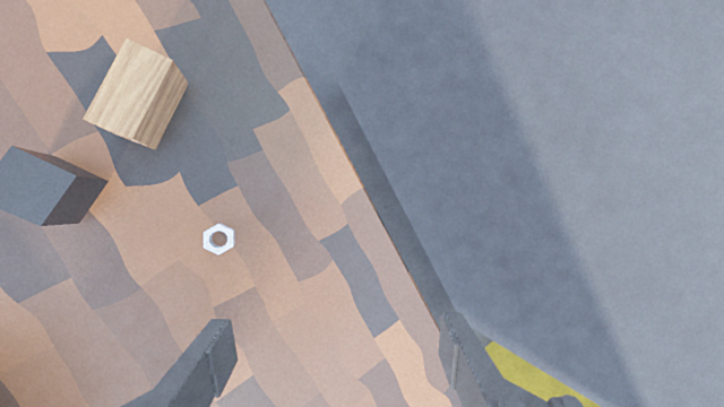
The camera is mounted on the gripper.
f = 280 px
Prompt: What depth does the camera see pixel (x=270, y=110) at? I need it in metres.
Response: Approx. 0.190 m

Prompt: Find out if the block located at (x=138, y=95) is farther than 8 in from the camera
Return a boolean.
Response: False

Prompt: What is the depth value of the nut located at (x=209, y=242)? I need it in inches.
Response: Approx. 6.7 in

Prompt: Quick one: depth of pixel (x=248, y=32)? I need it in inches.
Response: Approx. 7.3 in

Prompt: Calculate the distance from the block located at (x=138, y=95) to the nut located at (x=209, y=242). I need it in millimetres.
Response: Approx. 86 mm

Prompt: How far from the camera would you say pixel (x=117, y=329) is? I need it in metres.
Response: Approx. 0.163 m

